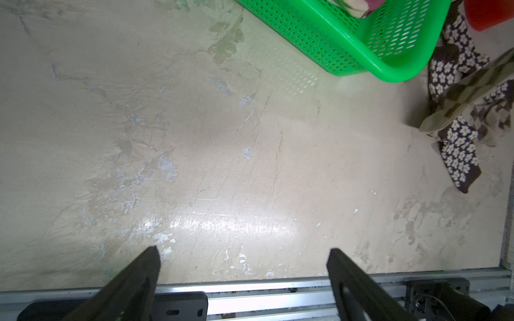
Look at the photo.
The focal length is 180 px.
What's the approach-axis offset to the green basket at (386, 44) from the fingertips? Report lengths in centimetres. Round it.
Estimated 25 centimetres.
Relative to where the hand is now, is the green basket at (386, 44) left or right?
Looks like right.
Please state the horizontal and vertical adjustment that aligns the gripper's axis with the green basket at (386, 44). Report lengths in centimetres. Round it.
Move 21 centimetres right and 11 centimetres up.
